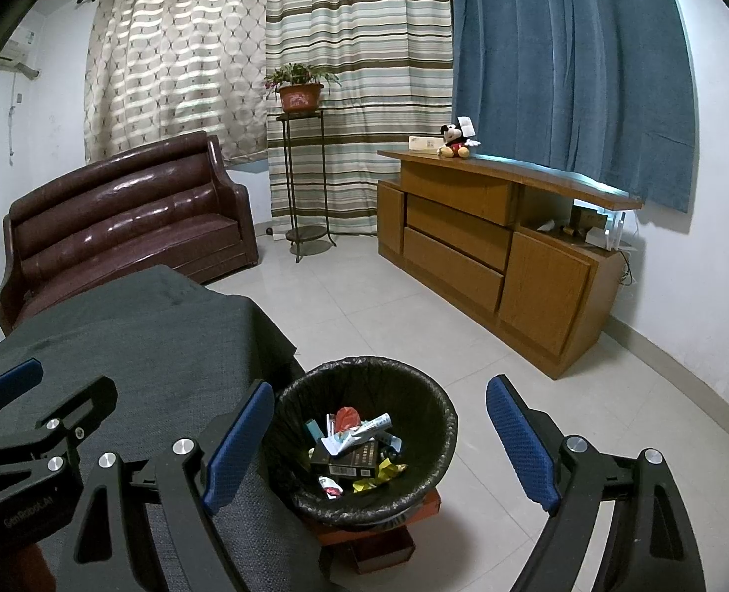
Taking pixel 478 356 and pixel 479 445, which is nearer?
pixel 479 445

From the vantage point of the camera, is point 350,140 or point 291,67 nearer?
point 291,67

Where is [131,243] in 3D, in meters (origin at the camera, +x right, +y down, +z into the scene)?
(-1.510, -0.343, 1.517)

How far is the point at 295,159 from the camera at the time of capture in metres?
1.94

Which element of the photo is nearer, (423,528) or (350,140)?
(423,528)

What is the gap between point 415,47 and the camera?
1.45 metres

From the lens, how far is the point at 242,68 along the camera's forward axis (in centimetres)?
166.2

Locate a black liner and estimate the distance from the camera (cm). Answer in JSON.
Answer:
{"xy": [424, 391], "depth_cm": 37.3}

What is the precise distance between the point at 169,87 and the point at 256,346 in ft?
7.62

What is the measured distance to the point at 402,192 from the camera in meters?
1.49

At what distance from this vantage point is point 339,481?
1.143 feet

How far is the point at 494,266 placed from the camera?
1077mm

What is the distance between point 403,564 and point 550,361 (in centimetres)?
83.5

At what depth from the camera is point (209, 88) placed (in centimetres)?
165.1

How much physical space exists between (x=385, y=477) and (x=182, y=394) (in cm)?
26.3

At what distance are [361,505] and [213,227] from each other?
1769 millimetres

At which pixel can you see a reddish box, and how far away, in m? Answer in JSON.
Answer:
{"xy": [385, 545], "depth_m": 0.407}

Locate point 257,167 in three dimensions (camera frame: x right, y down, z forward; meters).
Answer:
(-0.837, -0.994, 2.114)

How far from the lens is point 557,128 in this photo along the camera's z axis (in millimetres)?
1025
